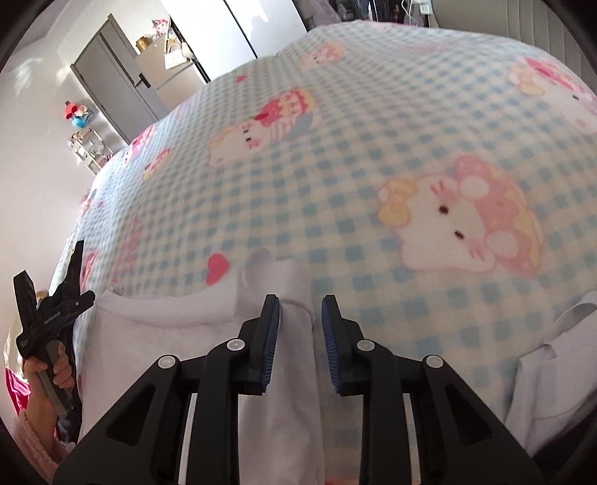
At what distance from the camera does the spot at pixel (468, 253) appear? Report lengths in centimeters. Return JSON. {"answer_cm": 13.7}
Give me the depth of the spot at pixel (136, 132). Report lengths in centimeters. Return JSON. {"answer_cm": 203.4}
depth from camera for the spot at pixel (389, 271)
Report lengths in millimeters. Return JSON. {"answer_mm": 158}
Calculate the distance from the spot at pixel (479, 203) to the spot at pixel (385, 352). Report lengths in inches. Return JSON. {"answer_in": 6.3}
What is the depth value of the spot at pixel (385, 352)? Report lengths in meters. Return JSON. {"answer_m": 0.072}
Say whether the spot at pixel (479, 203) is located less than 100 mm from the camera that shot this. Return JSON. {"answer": false}
